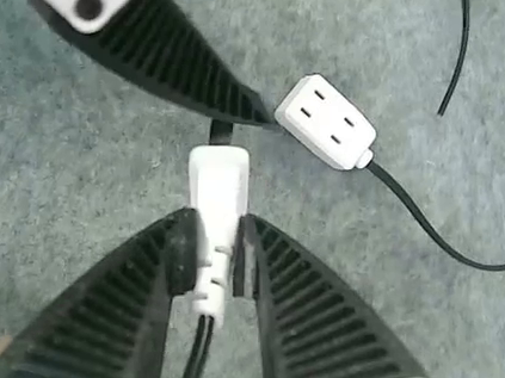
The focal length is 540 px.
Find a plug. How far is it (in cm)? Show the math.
Position in the image: (316, 115)
Endpoints: (291, 92), (370, 159)
Size in the image = √((370 − 291)² + (159 − 92)²) = 104 px
True size ≈ 5.9 cm
Depth = focal length × true size / size in the image = 540 × 5.9 / 104 = 30.6 cm
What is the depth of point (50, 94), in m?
0.263
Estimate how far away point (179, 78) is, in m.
0.126
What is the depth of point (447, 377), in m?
0.315
